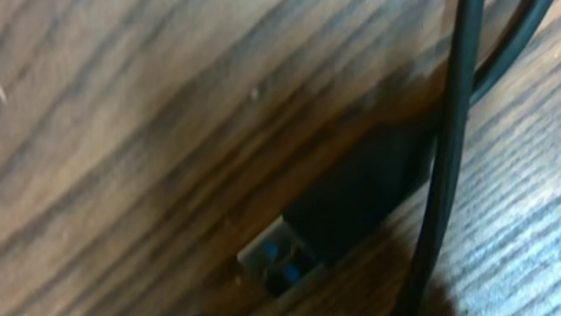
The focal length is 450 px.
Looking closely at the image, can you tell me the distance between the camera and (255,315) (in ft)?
0.314

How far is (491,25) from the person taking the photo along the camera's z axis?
0.078m

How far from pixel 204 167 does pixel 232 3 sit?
0.031 m

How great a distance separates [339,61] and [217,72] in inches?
0.89

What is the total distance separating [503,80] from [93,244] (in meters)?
0.087

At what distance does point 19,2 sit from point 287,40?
0.157 feet

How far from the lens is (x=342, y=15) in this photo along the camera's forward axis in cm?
8.1

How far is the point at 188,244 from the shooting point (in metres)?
0.094

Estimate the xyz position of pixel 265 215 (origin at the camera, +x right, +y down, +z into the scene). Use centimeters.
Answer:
(-0.3, 1.2, 9.0)

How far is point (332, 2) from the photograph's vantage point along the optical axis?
8.0 cm

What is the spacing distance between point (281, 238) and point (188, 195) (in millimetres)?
21

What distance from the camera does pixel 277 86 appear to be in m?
0.085

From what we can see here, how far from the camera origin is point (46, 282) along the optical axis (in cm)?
9.9

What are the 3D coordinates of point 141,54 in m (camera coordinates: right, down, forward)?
(-0.025, -0.019, 0.086)

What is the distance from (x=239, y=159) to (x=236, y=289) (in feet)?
0.092

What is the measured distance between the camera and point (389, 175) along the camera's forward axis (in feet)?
0.268

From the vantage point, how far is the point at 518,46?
0.077m

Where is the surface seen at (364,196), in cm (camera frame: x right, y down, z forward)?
(1.6, 0.7, 8.2)
